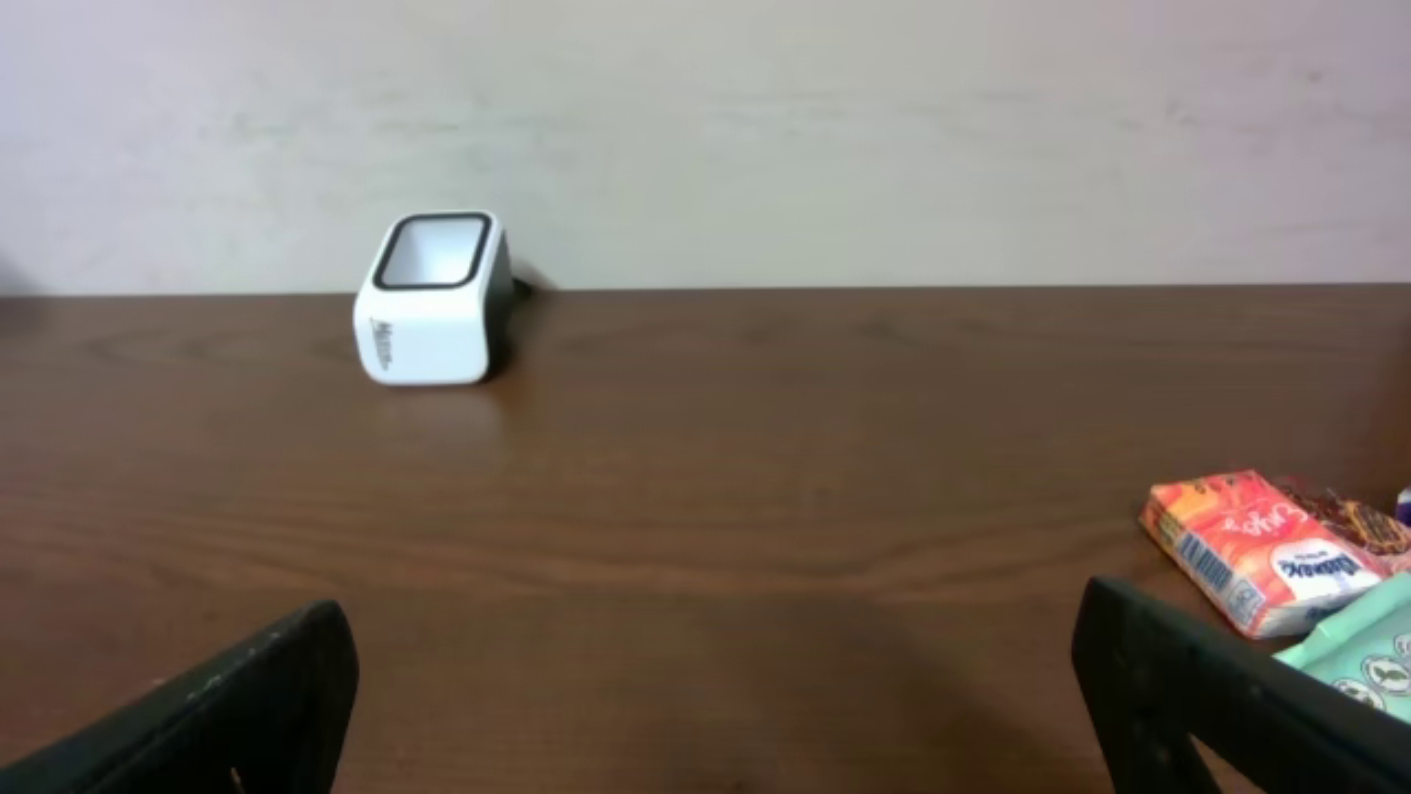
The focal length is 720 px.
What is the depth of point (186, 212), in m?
0.61
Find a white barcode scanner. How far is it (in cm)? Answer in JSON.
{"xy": [433, 305], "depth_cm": 46.6}
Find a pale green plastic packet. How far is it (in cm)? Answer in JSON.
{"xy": [1354, 651], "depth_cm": 25.6}
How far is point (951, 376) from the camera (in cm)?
47.9
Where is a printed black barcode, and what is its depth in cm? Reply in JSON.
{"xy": [1198, 554], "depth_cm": 30.9}
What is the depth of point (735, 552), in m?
0.34
